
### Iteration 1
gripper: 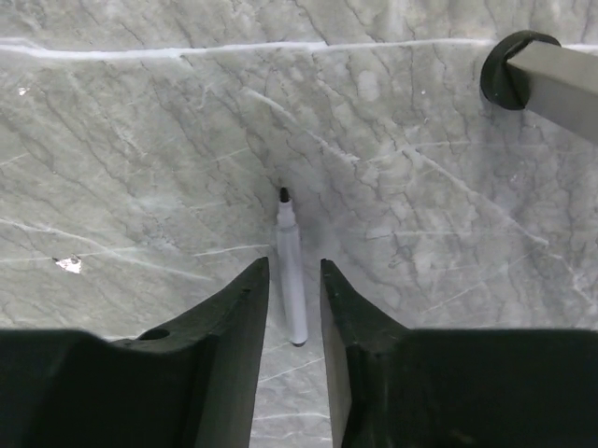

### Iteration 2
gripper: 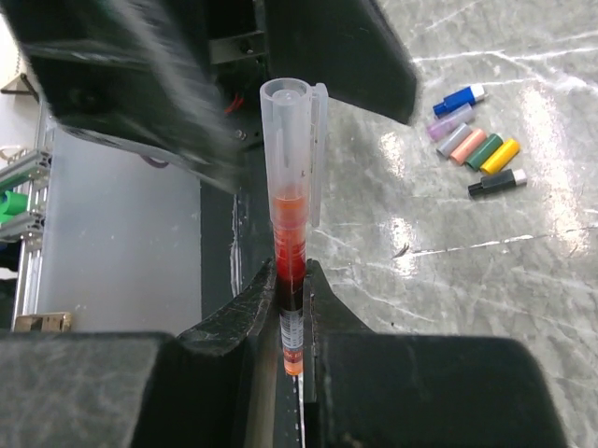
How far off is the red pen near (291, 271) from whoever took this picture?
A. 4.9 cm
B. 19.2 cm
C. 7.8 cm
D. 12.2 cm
D. 12.2 cm

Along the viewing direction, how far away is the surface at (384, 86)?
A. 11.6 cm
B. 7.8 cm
A. 11.6 cm

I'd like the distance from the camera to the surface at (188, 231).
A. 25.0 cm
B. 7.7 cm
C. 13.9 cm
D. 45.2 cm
D. 45.2 cm

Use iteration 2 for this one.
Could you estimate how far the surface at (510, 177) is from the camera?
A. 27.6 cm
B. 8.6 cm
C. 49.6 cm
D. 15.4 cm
A. 27.6 cm

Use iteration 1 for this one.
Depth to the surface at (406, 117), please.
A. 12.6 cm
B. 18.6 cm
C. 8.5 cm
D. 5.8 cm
A. 12.6 cm

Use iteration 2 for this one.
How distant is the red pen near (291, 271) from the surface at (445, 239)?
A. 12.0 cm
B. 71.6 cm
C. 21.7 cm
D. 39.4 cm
C. 21.7 cm

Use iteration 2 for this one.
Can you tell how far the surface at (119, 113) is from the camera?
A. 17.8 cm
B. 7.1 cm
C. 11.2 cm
C. 11.2 cm

